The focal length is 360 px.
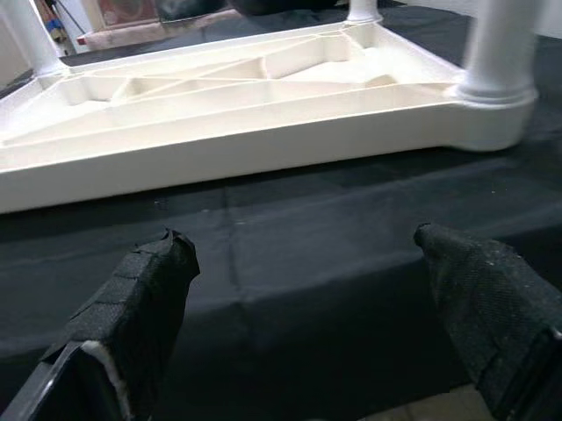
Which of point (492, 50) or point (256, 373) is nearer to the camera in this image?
point (256, 373)

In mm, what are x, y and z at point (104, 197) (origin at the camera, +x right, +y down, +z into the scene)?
(-123, -9, 241)

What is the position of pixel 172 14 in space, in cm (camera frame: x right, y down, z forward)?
(-32.2, -56.7, 101.0)

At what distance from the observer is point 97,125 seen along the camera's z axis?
0.309 meters

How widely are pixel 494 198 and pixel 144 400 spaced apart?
7.35 inches

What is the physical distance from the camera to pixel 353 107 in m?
0.251

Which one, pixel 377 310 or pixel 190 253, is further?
pixel 377 310

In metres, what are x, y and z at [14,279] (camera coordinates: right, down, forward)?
(-0.145, 0.037, 0.188)

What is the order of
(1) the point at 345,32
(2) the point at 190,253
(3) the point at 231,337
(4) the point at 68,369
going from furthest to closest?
(1) the point at 345,32 → (3) the point at 231,337 → (2) the point at 190,253 → (4) the point at 68,369

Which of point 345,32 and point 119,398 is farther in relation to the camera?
point 345,32

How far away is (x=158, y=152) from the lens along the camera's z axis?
223 mm

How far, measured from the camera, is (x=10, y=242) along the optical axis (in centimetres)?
21.7

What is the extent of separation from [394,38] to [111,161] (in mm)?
308

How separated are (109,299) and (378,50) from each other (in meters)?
0.429

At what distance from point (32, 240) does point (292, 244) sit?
0.537 feet

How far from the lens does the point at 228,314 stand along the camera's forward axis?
15.5 cm

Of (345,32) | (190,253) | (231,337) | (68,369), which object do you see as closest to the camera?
(68,369)

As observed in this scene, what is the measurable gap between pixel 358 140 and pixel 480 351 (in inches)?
6.79

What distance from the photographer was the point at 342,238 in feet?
0.584

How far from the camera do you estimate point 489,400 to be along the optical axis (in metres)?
0.071

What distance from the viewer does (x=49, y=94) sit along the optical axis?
0.427m

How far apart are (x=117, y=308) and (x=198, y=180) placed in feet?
0.583

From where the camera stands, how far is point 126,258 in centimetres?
8.0
